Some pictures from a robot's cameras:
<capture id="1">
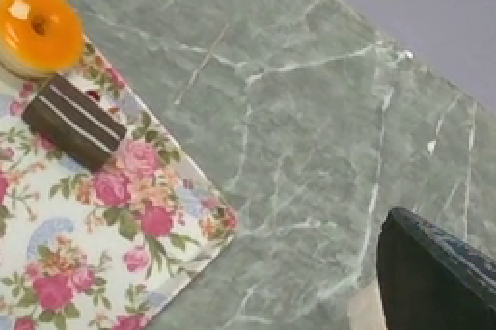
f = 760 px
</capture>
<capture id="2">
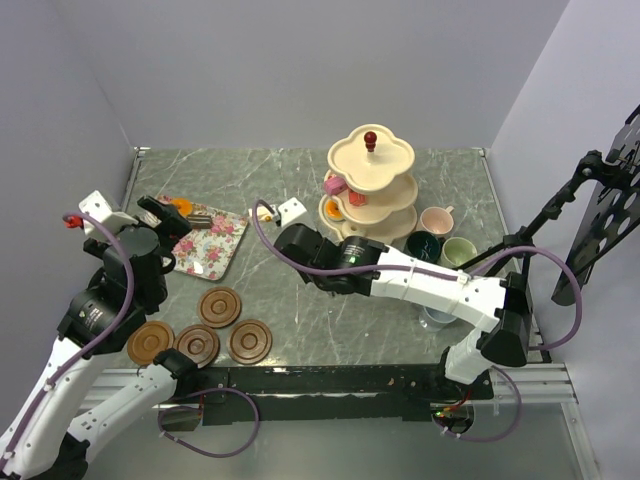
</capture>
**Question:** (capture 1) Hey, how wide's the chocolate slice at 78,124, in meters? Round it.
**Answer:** 0.04 m

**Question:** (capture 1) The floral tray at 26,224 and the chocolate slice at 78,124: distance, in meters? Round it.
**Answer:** 0.08 m

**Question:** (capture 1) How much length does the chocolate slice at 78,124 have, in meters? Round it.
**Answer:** 0.07 m

